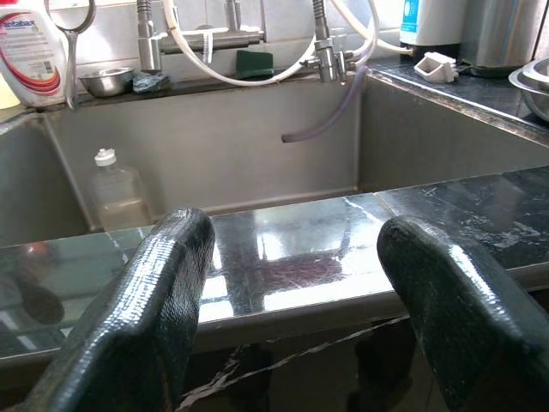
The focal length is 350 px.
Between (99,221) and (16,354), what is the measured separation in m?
0.533

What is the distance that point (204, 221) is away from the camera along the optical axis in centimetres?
9.8

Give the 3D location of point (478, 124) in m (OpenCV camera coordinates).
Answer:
(0.187, -0.074, 0.319)

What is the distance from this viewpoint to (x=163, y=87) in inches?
21.63

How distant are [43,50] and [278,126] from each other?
36.6 cm

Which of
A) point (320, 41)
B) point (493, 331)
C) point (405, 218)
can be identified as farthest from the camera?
point (320, 41)

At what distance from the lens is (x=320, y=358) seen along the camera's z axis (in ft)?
0.475

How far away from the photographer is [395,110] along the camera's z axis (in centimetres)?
47.4

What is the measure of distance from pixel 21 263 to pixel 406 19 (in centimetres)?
58.9

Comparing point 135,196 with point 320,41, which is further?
point 135,196

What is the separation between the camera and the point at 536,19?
385 millimetres

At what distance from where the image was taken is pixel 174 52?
53.4 centimetres

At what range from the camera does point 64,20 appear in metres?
0.512

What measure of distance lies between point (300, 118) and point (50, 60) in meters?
0.391

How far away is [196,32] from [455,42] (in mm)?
382

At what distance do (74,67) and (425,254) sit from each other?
608mm

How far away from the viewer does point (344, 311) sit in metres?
0.132

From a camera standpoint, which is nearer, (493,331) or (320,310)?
(493,331)

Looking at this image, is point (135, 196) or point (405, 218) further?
point (135, 196)

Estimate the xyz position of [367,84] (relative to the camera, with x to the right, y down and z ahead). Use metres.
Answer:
(0.145, -0.191, 0.550)

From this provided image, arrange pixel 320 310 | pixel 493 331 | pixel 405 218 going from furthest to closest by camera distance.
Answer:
pixel 320 310 > pixel 405 218 > pixel 493 331

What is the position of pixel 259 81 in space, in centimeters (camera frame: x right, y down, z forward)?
(-2.7, -19.2, 54.4)

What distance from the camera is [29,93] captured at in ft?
1.696
